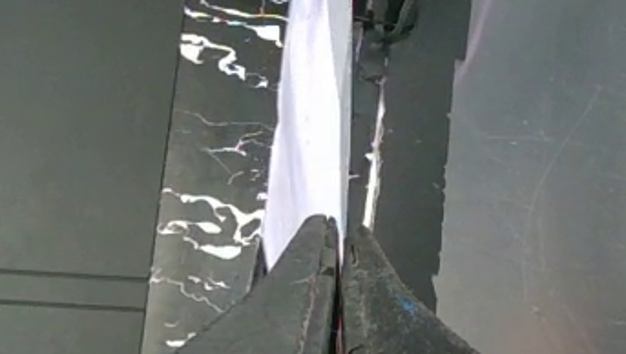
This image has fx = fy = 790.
Query: Let me know whether the surface at <128, 154> is farther from the camera than 10 in. True or false?
Result: true
Query: Need depth of the surface at <537, 170> from the camera. Use inches. Reply in plain English.
Result: 23.4 in.
Query: What's the camera depth reading for the surface at <84, 276>? Use inches. Reply in plain English.
Result: 20.6 in, roughly.
Query: Okay, how far behind the surface at <336, 270> does the surface at <451, 311> sit? Use inches. Reply in plain English.
Result: Around 16.8 in, I think.
